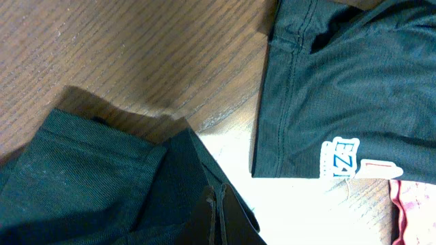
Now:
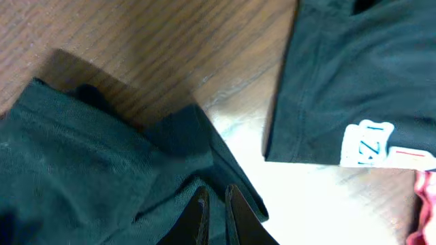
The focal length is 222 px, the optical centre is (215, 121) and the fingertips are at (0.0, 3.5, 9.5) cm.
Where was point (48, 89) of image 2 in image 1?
[64, 113]
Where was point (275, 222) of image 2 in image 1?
[266, 233]
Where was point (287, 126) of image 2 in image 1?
[269, 145]
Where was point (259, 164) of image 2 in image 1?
[248, 180]
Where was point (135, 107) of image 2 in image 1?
[137, 134]
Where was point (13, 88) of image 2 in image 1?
[34, 123]
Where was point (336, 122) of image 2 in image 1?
[312, 140]
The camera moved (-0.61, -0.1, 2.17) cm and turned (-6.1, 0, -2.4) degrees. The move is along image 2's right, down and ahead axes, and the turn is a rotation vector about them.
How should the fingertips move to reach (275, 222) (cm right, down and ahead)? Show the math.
In image 1: (266, 233)
Lens distortion: small
Without the rotation = (266, 233) rotated by (6.1, 0, 2.4) degrees = (260, 207)
Disparity in x = 260 - 275 = -15 px
Pixels from centre = 260 - 215 = 45 px
Depth = (focal length * move right - pixels from centre * move ahead) / disparity = (222 * (-0.61) - 45 * 2.17) / (-15) = (-135.42 - 97.65) / (-15) = -233.07 / (-15) = 15.5 cm
Right of the camera = (x - centre x) * depth / focal length = (275 - 215) * 15.5 / 222 = 4.2 cm
Down from the camera = (y - centre y) * depth / focal length = (222 - 121) * 15.5 / 222 = 7.1 cm
From the fingertips = (right, down, depth) - fingertips = (4.2, 7.1, 15.5) - (0.0, 3.5, 9.5) = (4.2, 3.6, 6.0) cm
Would closing now pinch that exact spot? no
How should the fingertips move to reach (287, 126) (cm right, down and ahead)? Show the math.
In image 1: (269, 145)
Lens distortion: small
Without the rotation = (269, 145) rotated by (6.1, 0, 2.4) degrees = (268, 124)
Disparity in x = 268 - 287 = -19 px
Pixels from centre = 268 - 215 = 53 px
Depth = (focal length * move right - pixels from centre * move ahead) / disparity = (222 * (-0.61) - 53 * 2.17) / (-19) = (-135.42 - 115.01) / (-19) = -250.43 / (-19) = 13.2 cm
Right of the camera = (x - centre x) * depth / focal length = (287 - 215) * 13.2 / 222 = 4.3 cm
Down from the camera = (y - centre y) * depth / focal length = (126 - 121) * 13.2 / 222 = 0.3 cm
From the fingertips = (right, down, depth) - fingertips = (4.3, 0.3, 13.2) - (0.0, 3.5, 9.5) = (4.3, -3.2, 3.7) cm
Would closing now pinch that exact spot? no
